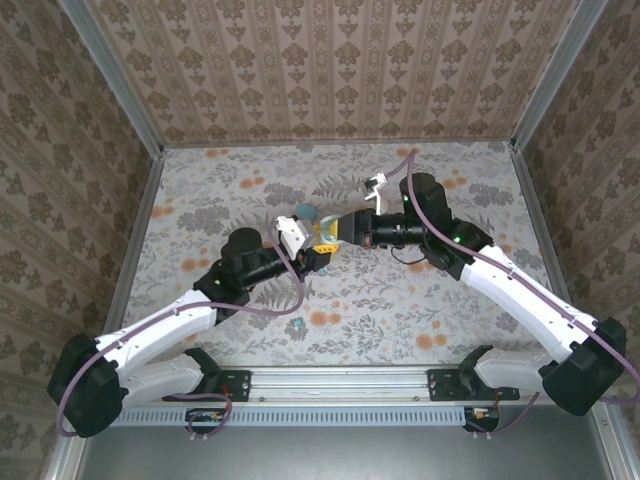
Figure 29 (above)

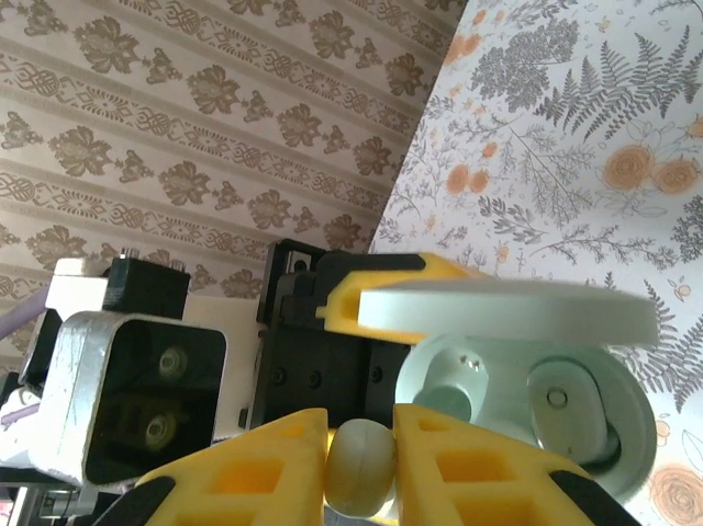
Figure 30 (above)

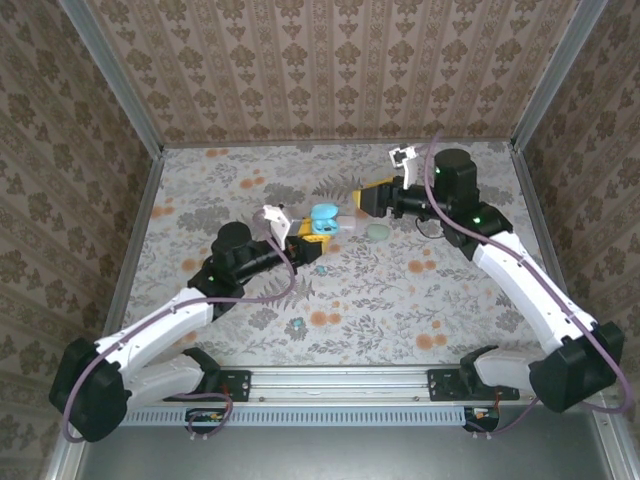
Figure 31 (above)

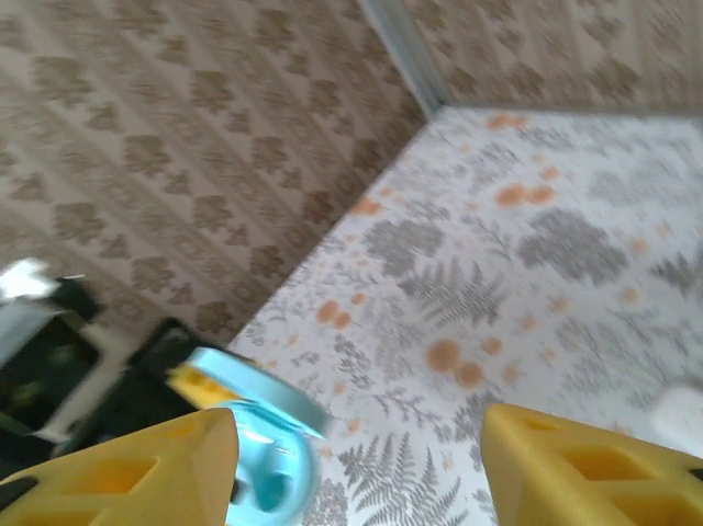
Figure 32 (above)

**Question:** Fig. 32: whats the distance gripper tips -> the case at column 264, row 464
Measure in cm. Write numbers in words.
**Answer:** nine centimetres

